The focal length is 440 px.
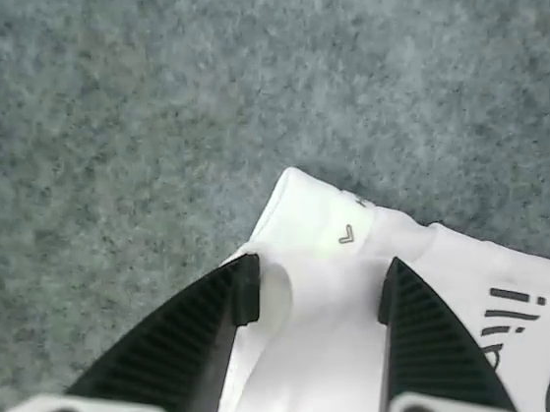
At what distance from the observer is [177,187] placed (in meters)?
0.134

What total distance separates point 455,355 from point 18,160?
0.125 metres

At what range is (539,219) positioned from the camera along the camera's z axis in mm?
143

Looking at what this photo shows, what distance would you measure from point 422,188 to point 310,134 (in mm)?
40

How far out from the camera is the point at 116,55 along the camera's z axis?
0.403ft

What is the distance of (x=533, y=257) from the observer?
5.55 inches

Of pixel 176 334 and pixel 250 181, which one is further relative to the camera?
pixel 250 181

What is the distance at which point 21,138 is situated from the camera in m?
0.128

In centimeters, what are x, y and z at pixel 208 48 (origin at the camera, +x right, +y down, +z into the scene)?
(-1.9, -4.4, 12.3)

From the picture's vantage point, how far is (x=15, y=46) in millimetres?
121

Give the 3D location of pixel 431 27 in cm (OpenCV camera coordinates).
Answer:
(4.5, -5.1, 12.4)

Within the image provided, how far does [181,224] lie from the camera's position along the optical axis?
0.137m

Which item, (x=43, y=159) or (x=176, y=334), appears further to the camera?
(x=43, y=159)

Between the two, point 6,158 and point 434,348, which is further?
point 6,158

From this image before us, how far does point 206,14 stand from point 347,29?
3.9cm

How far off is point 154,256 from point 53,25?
0.070 metres

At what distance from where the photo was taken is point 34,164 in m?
0.130

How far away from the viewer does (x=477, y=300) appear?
0.137 metres

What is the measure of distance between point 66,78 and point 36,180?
31mm

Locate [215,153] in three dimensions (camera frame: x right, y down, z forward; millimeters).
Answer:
(-17, -15, 132)

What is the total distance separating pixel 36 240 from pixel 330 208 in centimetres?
8.8
